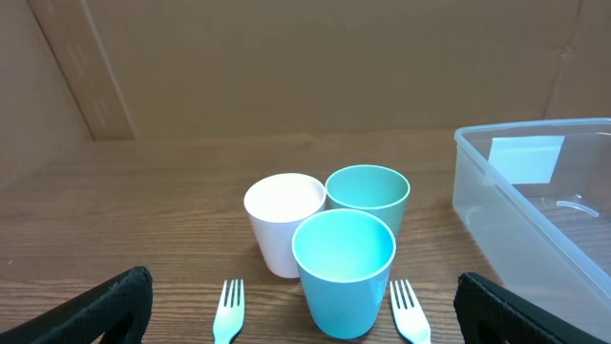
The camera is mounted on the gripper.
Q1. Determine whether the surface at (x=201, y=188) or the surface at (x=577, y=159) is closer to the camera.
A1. the surface at (x=577, y=159)

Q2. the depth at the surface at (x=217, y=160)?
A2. 54.7 cm

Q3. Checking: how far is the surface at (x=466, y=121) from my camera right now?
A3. 58.9 cm

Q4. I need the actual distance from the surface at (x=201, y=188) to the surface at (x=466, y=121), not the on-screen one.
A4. 49.4 cm

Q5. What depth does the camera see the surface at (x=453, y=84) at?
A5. 55.4 cm

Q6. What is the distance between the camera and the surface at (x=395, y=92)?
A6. 56.8 cm

